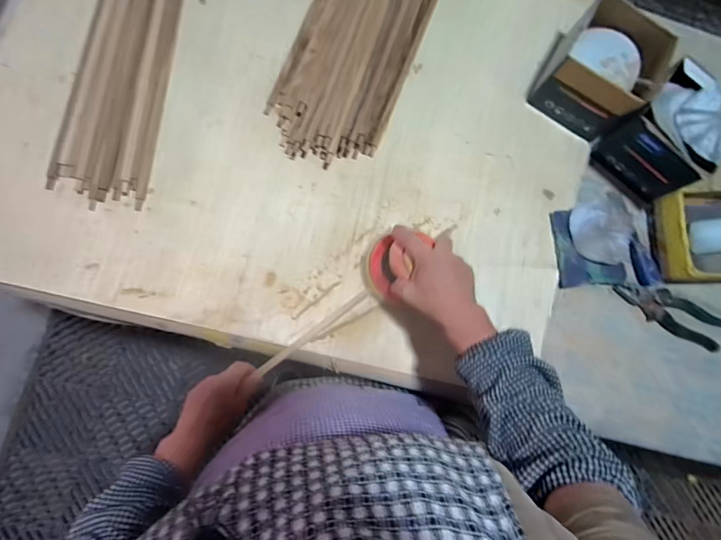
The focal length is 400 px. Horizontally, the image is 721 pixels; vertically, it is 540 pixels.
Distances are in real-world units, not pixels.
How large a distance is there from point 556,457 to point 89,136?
2.199 ft

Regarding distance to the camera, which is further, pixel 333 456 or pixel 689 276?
pixel 689 276

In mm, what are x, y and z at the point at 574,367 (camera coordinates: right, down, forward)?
(319, 145, 566)

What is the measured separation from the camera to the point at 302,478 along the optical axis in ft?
0.834

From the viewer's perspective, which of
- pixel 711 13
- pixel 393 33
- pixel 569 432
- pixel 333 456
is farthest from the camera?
pixel 711 13

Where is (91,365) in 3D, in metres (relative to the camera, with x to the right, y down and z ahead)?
(-0.767, 0.278, 1.169)

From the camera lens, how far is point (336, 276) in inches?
22.22

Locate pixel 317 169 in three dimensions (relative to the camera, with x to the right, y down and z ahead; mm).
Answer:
(-61, -147, 597)

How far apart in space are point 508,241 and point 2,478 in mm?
1458

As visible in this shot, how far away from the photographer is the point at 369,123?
23.53 inches

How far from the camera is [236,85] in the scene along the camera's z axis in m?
0.608

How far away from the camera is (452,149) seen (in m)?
0.622

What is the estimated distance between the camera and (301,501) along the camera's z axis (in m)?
0.233

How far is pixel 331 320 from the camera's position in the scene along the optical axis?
0.557 metres

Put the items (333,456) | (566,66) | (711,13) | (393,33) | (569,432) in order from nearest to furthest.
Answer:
(333,456) < (569,432) < (566,66) < (393,33) < (711,13)

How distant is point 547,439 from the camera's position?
0.334 metres

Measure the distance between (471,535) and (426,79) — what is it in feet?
2.024

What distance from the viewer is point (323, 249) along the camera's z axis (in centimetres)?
57.3

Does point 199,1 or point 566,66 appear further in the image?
point 199,1

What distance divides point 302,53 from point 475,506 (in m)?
0.613

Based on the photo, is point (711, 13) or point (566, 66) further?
point (711, 13)

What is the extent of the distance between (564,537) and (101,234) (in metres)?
0.604

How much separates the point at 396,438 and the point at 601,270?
46.6cm
